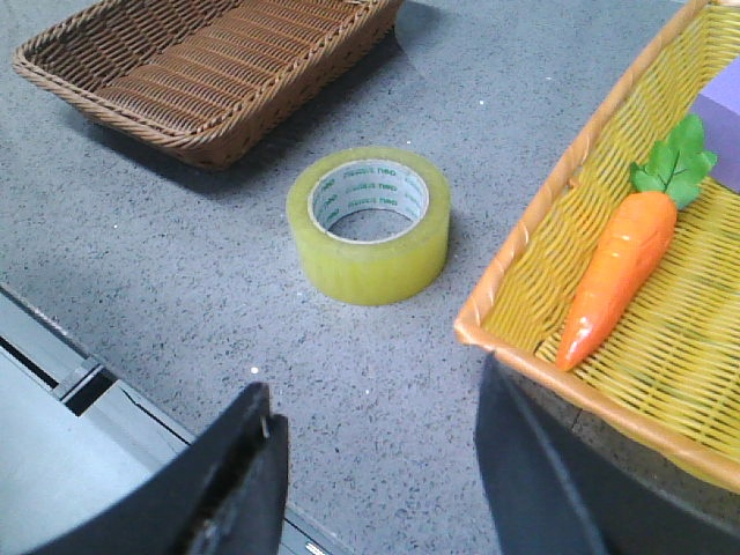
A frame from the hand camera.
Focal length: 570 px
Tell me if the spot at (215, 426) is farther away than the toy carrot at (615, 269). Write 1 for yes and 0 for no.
0

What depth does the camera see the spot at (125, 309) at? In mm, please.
About 396 mm.

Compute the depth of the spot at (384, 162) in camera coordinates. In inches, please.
I'd estimate 15.9 in.

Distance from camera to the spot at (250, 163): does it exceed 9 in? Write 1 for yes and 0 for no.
1

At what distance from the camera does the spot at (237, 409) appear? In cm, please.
9.9 cm from the camera.

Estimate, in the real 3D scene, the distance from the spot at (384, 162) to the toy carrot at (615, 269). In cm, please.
My estimate is 16.8 cm.

